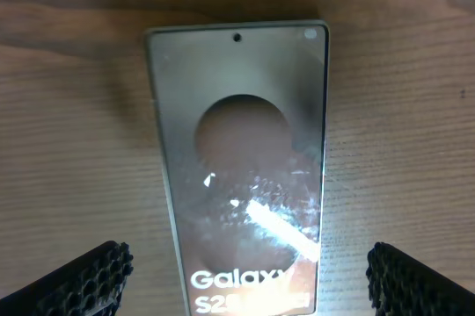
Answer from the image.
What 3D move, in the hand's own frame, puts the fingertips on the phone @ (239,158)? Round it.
To get to the phone @ (239,158): 0 cm to the left, 1 cm up and 5 cm forward.
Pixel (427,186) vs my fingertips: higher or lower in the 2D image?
Pixel (427,186) is higher in the 2D image.
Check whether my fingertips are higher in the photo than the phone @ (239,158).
No.
